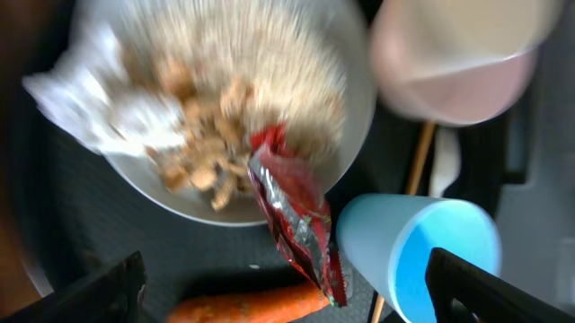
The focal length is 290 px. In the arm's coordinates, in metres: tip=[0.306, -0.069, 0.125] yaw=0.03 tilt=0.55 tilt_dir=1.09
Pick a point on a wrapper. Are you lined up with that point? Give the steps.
Wrapper: pixel (292, 206)
Where the gripper would land: (240, 213)
Gap right in the image ~ 0.021 m
Gap up in the image ~ 0.010 m
Image right, in the arm's axes = (cos(yaw), sin(yaw)) = (cos(0.03), sin(0.03)) = (1.000, 0.030)
Image up, in the arm's axes = (-sin(yaw), cos(yaw)) = (-0.030, 1.000)
Move = gap right * image right + gap up * image up = 0.021 * (1.000, 0.030) + 0.010 * (-0.030, 1.000) = (0.021, 0.011) m
Goal = tip + move = (0.306, -0.069) + (0.021, 0.011) = (0.327, -0.058) m
Length of the move = sqrt(0.021**2 + 0.011**2) = 0.024 m
Lined up (within 0.02 m)? 0.024 >= 0.02, so no
